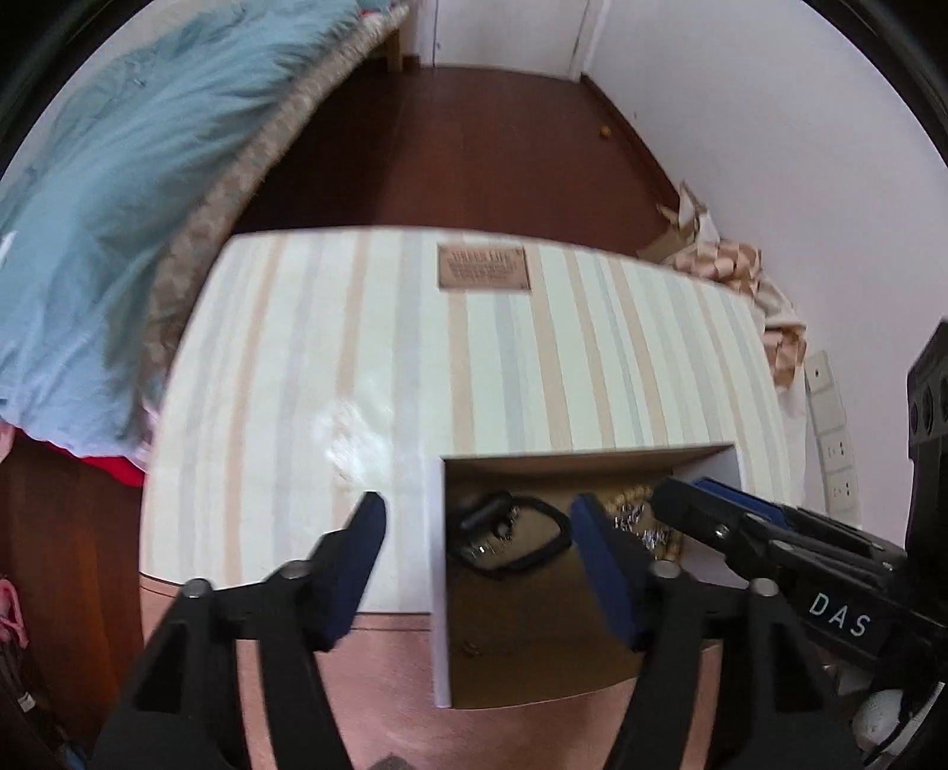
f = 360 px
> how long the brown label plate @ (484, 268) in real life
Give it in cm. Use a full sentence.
Measured end to end, the brown label plate @ (484, 268) is approximately 7.5 cm.
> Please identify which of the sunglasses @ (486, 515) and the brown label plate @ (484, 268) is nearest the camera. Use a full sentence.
Of the sunglasses @ (486, 515) and the brown label plate @ (484, 268), the shallower in depth is the sunglasses.
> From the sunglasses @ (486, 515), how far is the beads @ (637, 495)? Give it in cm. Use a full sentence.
The Euclidean distance from the sunglasses @ (486, 515) to the beads @ (637, 495) measures 11.2 cm.
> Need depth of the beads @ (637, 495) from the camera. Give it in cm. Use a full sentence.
The beads @ (637, 495) appears at a camera distance of 22.5 cm.
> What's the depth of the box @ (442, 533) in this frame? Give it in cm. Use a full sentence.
The estimated depth of the box @ (442, 533) from the camera is 14.8 cm.
